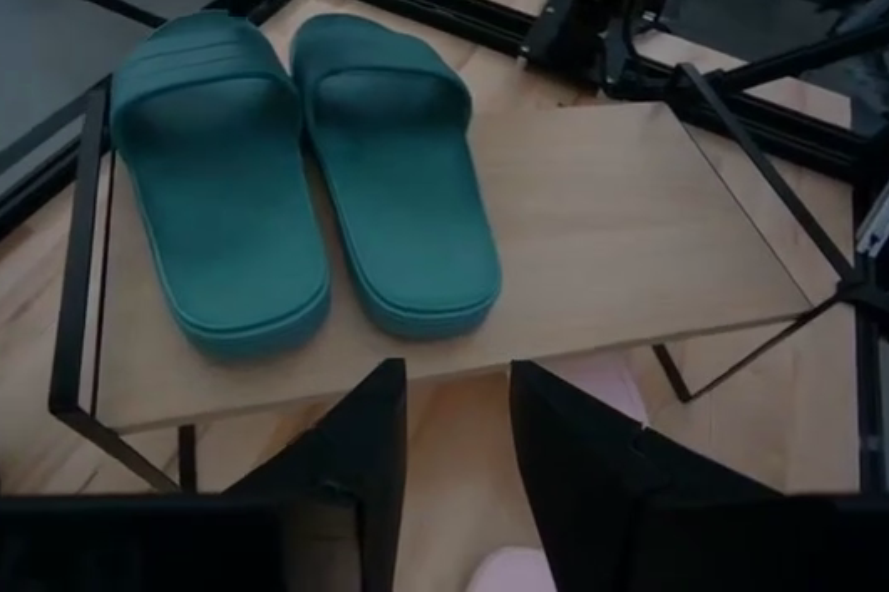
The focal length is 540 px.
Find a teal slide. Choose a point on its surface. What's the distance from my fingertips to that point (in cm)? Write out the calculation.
Where the fingertips would meet: pixel (461, 390), depth ≈ 11.0 cm
Teal slide: pixel (203, 112), depth ≈ 30.1 cm
Forward = object depth − fingertip depth = 30.1 − 11.0 = 19.1 cm
Right of the fingertips ≈ -12.6 cm
Down from the fingertips ≈ -12.1 cm
Distance = √(forward² + right² + down²) = √(19.1² + (-12.6)² + (-12.1)²) = 25.9 cm
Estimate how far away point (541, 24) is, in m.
0.669
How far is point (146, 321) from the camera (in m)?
0.277
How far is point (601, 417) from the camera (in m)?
0.078
